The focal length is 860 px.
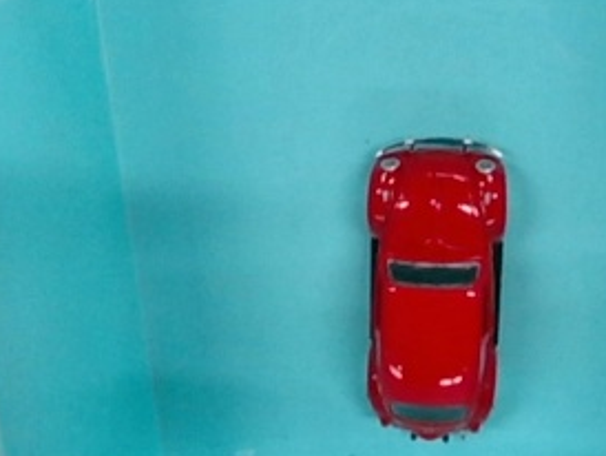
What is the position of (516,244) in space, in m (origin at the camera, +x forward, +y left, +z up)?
(0.303, -0.075, -0.006)

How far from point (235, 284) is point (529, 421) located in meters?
0.122

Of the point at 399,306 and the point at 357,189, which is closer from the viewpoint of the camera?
the point at 399,306

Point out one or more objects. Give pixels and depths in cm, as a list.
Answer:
- rounded roof (432, 333): 28.1 cm

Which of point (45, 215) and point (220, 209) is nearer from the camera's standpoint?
point (45, 215)

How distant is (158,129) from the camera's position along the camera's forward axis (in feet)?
1.042

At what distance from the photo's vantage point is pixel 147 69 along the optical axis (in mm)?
313

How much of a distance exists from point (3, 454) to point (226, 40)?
15.7cm

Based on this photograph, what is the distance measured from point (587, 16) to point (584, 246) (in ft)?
0.254

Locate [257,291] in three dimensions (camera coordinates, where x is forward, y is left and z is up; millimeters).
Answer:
(325, 17, -24)

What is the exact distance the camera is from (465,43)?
291 mm

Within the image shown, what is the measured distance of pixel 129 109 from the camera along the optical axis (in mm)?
318

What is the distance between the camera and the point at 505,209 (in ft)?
0.940

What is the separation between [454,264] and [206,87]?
4.30 inches

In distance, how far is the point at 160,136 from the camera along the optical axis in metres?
0.318

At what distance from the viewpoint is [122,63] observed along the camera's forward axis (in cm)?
31.4

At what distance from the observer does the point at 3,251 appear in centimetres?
25.3
